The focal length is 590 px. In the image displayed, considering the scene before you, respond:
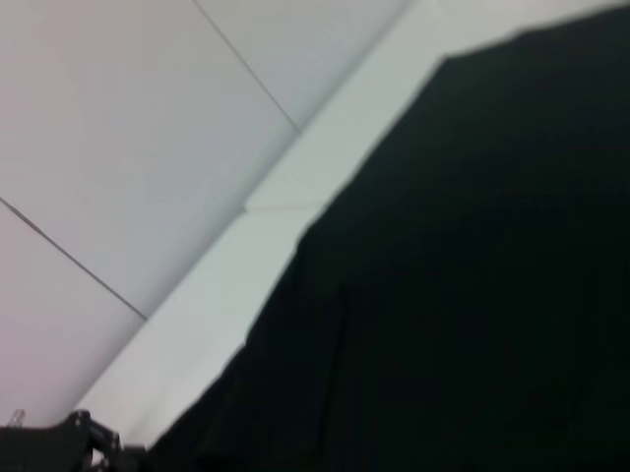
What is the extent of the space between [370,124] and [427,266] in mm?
368

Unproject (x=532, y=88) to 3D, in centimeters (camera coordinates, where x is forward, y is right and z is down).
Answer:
(59.9, 21.0, -14.8)

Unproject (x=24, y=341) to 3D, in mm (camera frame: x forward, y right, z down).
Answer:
(779, -384, 135)

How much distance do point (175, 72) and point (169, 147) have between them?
110 millimetres

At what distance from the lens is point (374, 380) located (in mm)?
442

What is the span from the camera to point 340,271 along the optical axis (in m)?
0.582

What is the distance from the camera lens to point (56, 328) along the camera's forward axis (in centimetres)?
80.0

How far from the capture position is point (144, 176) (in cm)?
85.5

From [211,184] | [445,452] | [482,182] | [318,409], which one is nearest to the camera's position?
[445,452]

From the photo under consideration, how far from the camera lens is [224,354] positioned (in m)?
0.623

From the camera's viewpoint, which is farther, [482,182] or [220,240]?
[220,240]

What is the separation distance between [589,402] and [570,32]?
452mm

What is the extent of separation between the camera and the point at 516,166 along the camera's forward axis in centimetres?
52.1

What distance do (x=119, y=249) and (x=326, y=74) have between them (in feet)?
1.502

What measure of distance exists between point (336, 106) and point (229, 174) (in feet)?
0.678

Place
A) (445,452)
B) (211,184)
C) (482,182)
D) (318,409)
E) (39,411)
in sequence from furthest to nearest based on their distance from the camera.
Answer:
(211,184) → (39,411) → (482,182) → (318,409) → (445,452)

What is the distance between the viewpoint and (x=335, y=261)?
604 millimetres

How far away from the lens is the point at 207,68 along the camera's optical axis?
0.899 m

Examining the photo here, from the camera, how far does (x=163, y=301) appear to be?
88.2cm

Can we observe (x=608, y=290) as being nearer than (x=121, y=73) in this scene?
Yes

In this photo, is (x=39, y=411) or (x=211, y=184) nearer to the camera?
(x=39, y=411)

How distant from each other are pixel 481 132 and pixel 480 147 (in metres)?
0.030

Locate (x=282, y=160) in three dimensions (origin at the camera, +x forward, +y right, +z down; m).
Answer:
(0.955, -0.063, -0.123)
